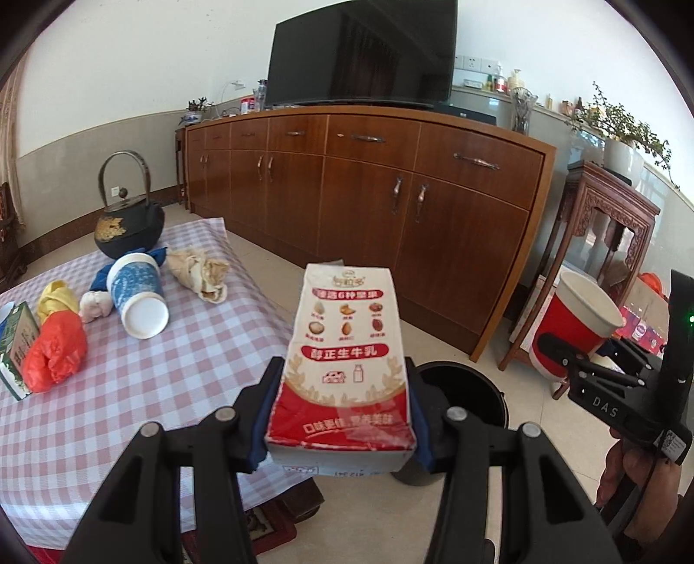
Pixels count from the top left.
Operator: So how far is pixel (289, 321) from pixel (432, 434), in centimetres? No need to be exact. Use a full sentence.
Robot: Pixel (432, 434) lies at a distance from pixel (289, 321) of about 92 cm.
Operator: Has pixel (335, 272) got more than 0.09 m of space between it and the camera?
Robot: Yes
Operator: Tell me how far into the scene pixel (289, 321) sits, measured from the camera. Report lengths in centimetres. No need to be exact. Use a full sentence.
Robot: Pixel (289, 321) appears at a camera distance of 97 cm.
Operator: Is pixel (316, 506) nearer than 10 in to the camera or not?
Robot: No
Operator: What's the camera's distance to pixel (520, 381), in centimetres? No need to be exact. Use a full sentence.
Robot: From where the picture was taken, pixel (520, 381) is about 79 cm away.
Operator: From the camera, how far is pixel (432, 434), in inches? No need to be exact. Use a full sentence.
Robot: Relative to the camera, pixel (432, 434) sits at a depth of 3 in.
